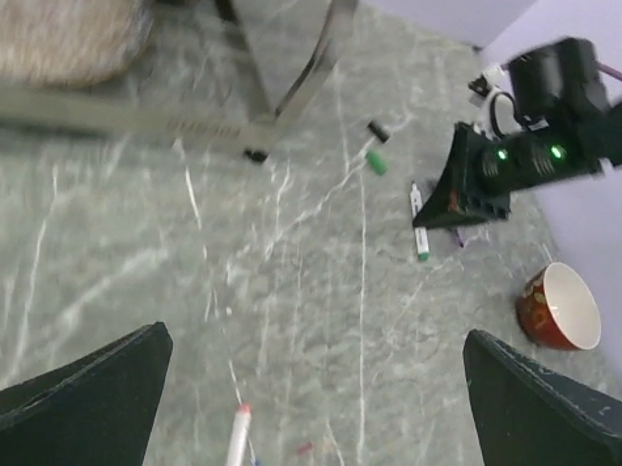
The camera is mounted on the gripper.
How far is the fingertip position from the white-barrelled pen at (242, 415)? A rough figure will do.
It measures 27cm.
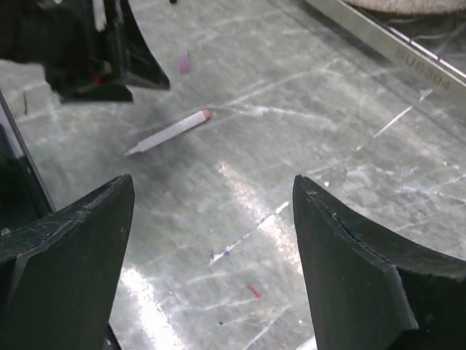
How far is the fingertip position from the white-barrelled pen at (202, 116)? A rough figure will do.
It measures 34cm.
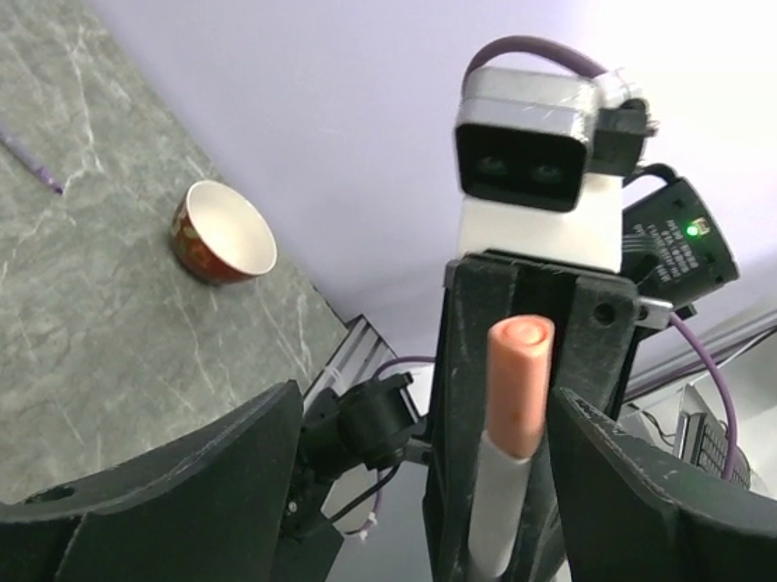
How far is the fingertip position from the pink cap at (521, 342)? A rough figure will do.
It measures 5cm.
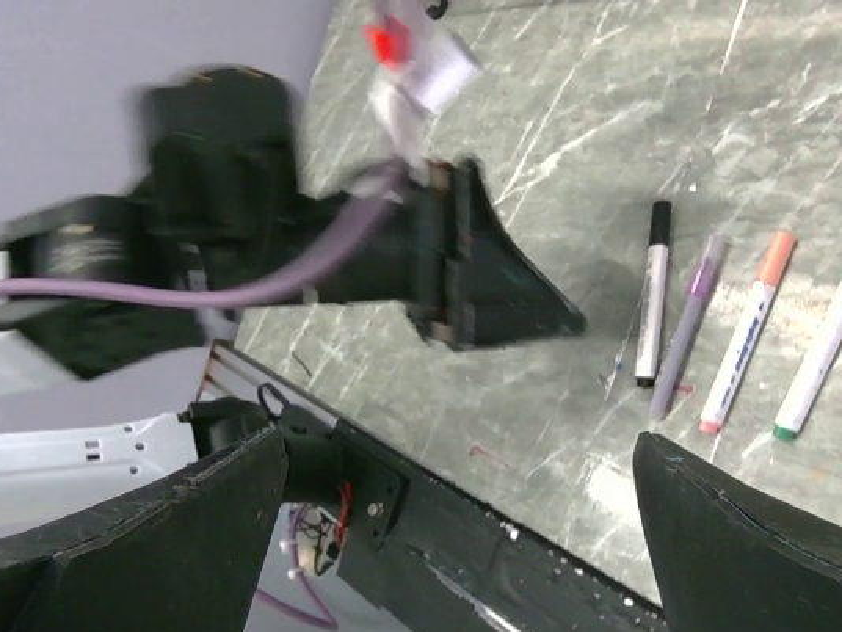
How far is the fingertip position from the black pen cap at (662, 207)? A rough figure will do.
It measures 31cm.
